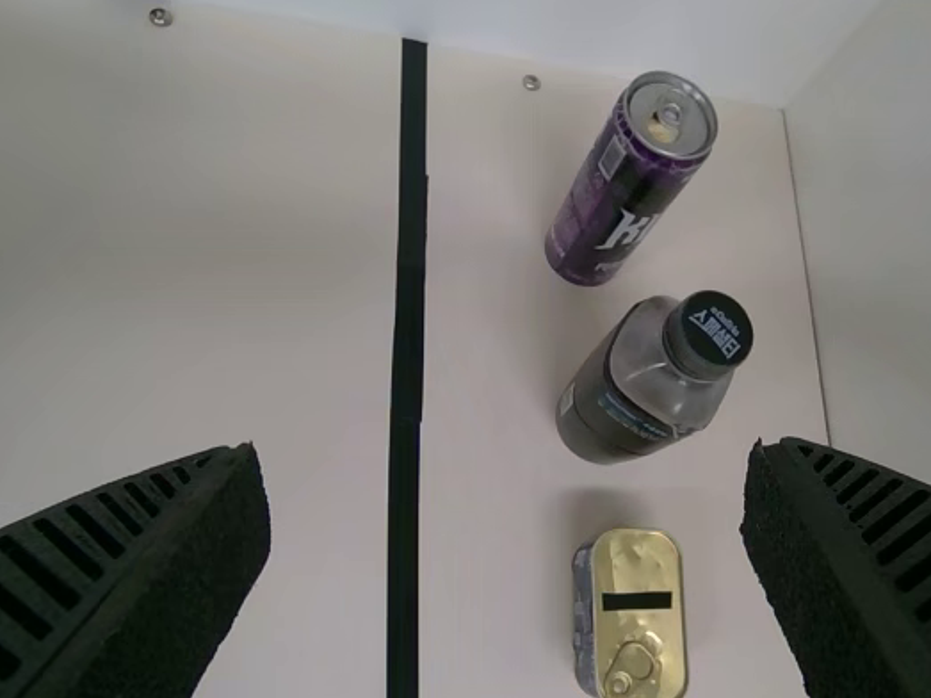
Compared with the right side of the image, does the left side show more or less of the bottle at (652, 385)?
Less.
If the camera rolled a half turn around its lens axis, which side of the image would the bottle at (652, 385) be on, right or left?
Left.
